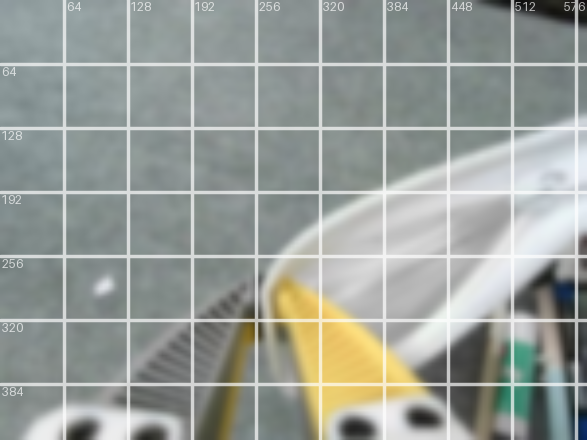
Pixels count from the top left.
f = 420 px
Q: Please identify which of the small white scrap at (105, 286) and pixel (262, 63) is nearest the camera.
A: small white scrap at (105, 286)
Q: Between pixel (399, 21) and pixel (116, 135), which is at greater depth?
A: pixel (399, 21)
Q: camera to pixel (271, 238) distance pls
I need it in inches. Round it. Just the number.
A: 13
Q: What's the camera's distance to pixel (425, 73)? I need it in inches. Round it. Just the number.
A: 16
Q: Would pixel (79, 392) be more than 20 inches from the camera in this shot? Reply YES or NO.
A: NO
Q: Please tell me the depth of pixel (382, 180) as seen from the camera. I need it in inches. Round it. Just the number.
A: 14
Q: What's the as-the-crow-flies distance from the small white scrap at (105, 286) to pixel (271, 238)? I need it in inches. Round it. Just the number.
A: 5
